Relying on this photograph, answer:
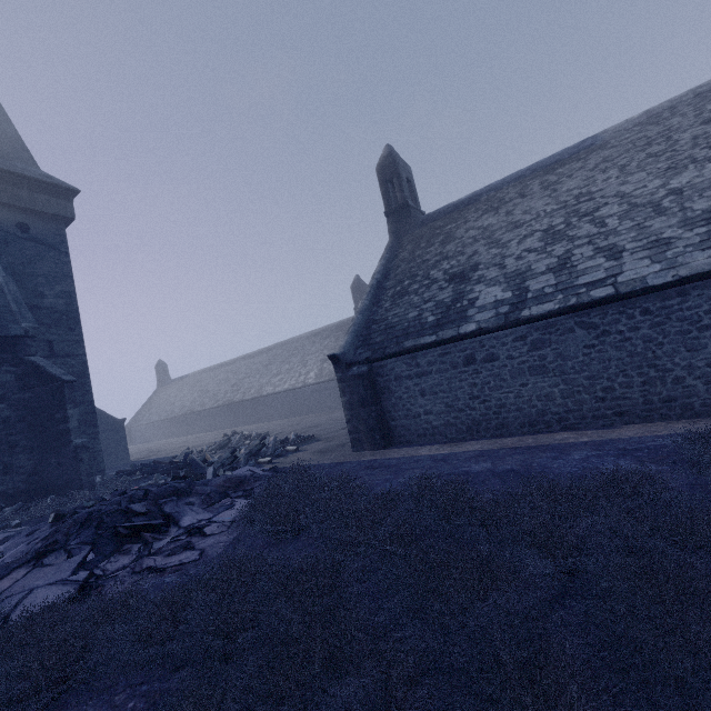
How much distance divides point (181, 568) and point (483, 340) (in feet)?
26.8

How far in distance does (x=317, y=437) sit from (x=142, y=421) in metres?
47.2

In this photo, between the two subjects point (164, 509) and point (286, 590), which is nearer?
point (286, 590)

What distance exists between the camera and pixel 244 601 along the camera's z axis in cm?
351

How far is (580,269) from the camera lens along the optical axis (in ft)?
28.8

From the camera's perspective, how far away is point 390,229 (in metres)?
16.8

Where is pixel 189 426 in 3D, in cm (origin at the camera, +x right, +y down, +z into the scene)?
(-2152, 914, 4606)

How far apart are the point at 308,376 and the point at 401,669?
108ft

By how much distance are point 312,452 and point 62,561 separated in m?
7.88

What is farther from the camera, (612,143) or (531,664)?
(612,143)

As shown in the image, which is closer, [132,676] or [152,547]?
[132,676]

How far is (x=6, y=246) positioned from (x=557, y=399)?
23264 mm

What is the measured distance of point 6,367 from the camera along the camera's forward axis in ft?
45.3

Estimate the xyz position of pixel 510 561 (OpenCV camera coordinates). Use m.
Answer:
(1.44, 1.91, 3.29)

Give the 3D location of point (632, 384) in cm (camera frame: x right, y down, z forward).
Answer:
(606, 64, 778)

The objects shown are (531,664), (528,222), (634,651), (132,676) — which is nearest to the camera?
(531,664)

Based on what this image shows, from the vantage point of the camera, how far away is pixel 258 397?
38125 mm

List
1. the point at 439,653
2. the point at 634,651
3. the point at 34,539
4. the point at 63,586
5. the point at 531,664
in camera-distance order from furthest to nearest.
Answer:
1. the point at 34,539
2. the point at 63,586
3. the point at 439,653
4. the point at 634,651
5. the point at 531,664

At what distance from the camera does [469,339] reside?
970cm

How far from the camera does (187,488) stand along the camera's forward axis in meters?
8.91

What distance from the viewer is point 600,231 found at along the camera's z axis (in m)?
9.30

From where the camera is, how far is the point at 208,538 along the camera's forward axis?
6496 millimetres

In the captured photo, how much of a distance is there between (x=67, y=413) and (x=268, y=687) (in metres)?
15.7
